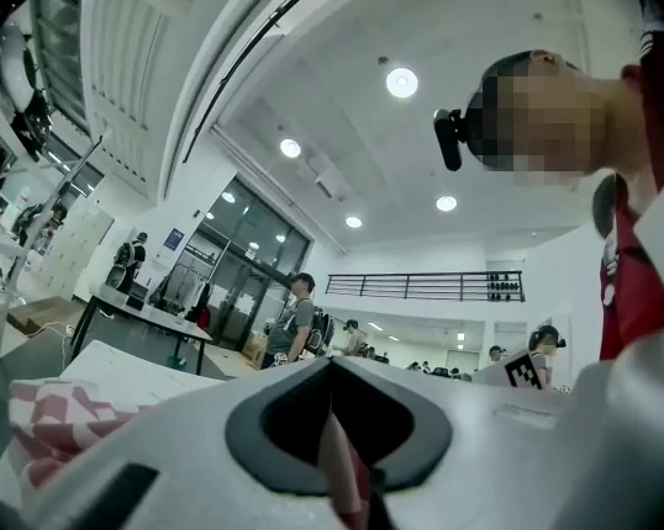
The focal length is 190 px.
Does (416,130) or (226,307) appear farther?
(226,307)

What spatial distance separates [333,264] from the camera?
7.51 metres

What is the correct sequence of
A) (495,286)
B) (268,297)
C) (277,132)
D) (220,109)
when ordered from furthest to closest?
(268,297)
(277,132)
(495,286)
(220,109)

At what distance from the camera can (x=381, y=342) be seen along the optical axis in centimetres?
758.4

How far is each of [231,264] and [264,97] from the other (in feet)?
14.56

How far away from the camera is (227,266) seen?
4.58m

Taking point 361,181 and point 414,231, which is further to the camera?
point 414,231

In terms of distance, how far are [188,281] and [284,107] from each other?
4.75 m

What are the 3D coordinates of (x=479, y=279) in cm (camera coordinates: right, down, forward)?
(381.7, 35.5, 415.5)

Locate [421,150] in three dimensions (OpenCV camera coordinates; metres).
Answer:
(2.176, -2.755, 3.899)

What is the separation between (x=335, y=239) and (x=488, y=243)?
5250mm

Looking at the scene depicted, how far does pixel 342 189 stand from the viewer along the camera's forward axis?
555.8cm

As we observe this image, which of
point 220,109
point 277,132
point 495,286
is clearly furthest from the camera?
point 277,132

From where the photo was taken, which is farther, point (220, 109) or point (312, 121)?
point (312, 121)

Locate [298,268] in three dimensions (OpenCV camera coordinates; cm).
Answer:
(-120.4, 10.7, 655.2)

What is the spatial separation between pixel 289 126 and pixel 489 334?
7.04 meters

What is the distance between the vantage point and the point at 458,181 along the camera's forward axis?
4155 mm

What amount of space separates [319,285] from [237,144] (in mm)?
5176

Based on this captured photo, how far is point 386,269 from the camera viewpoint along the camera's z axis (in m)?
6.01

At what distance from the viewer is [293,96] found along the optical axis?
3.47 m

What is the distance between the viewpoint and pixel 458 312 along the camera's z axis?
4066 millimetres

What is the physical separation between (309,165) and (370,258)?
372.3 cm

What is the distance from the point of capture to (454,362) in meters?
6.27
